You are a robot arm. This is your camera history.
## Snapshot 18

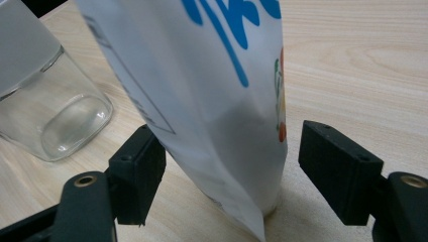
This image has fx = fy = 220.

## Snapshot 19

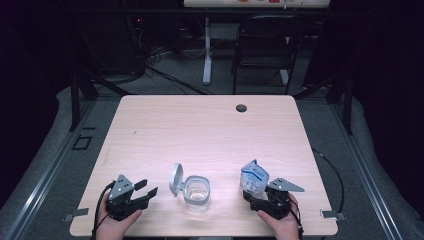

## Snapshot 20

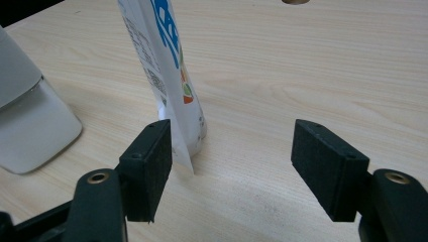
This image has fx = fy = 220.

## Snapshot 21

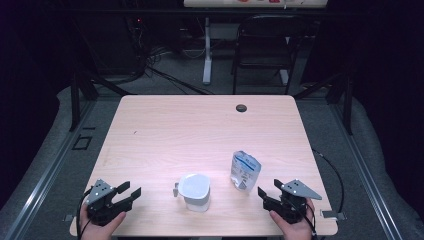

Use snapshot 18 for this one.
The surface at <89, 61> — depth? 27.7 centimeters
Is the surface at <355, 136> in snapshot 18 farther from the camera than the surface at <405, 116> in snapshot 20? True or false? false
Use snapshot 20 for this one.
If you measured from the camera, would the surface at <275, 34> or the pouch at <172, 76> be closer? the pouch at <172, 76>
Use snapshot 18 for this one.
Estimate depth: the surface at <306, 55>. 18.5 centimeters
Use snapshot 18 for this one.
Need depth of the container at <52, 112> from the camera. 15.6 centimeters
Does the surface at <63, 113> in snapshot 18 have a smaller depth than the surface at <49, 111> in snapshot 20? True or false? true
